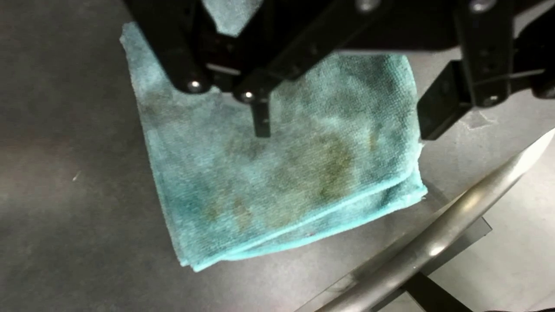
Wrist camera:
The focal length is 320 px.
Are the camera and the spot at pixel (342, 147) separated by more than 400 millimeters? Nope.
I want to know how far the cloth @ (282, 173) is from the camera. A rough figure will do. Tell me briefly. Looking through the camera, the cloth @ (282, 173) is about 162 millimeters away.
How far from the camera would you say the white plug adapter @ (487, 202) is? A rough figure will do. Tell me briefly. There isn't a white plug adapter in this view.
